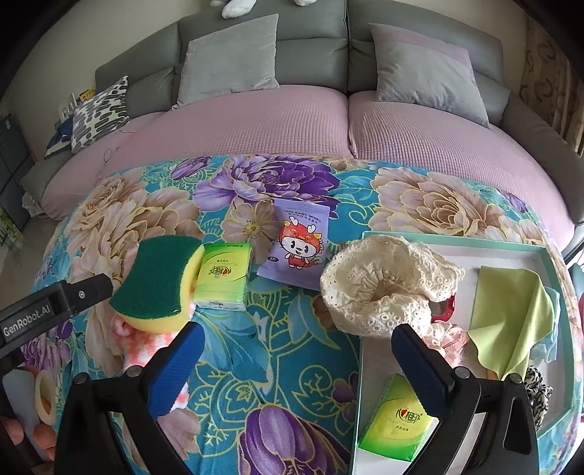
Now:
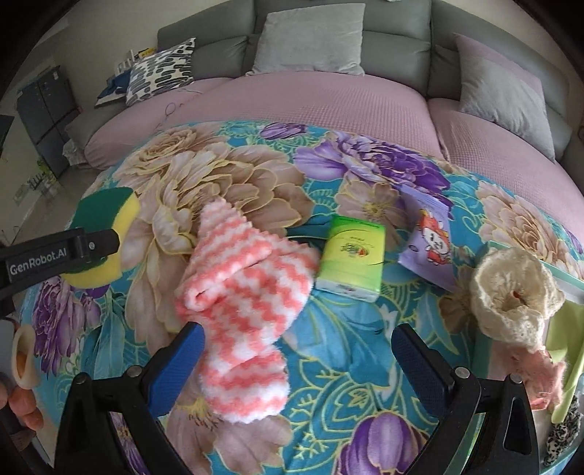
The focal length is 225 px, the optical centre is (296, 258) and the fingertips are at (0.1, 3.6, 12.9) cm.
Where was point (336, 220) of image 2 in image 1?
[208, 248]
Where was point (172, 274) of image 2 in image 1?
[110, 310]
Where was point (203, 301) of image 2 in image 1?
[128, 327]
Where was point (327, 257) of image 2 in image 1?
[200, 281]
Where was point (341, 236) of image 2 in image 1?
[210, 261]
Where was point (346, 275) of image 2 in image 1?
[213, 293]
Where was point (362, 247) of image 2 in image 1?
[225, 267]
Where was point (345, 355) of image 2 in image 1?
[227, 357]
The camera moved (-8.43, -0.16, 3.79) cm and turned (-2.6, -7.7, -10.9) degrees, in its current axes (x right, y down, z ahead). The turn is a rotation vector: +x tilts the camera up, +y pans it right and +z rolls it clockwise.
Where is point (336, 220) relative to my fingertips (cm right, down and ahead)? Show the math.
Same point in image 1: (208, 248)
Lens distortion: small
With the camera's turn undone = (208, 248) rotated by (2.6, 7.7, 10.9) degrees = (245, 225)
Shift in x = 245 - 336 = -91 px
Pixels from centre = 245 - 296 = -51 px
Depth = (focal length * move right - pixels from centre * move ahead) / shift = (225 * (-8.43) - (-51) * 3.79) / (-91) = (-1896.75 - (-193.29)) / (-91) = -1703.46 / (-91) = 18.7 cm
Right of the camera ≈ 3.5 cm
Down from the camera ≈ -3.2 cm
From the fingertips = (right, down, depth) - fingertips = (3.5, -3.2, 18.7) - (0.1, 3.6, 12.9) = (3.4, -6.8, 5.8) cm
Would closing now pinch that exact spot? no
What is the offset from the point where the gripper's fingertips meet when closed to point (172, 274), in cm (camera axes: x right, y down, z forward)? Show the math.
Same point in image 1: (110, 310)
Lens distortion: too large to triangulate
Estimated depth ≈ 19.3 cm
Right of the camera ≈ -11.9 cm
Down from the camera ≈ 1.5 cm
From the fingertips = (right, down, depth) - fingertips = (-11.9, 1.5, 19.3) - (0.1, 3.6, 12.9) = (-12.0, -2.1, 6.4) cm
Would closing now pinch that exact spot? no
